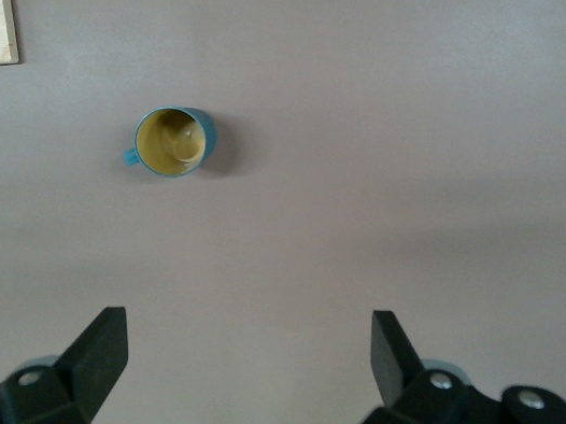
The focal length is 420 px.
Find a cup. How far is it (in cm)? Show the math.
Position in the image: (173, 136)
Endpoints: (136, 129), (211, 152)
Span in pixels = sqrt((211 - 136)**2 + (152 - 129)**2) = 78 px
Actual span ~ 9.6 cm
Distance = focal length * actual span / span in pixels = 420 * 9.6 / 78 = 51.7 cm
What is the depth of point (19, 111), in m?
0.564
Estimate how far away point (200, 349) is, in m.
0.616
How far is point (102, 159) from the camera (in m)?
0.574
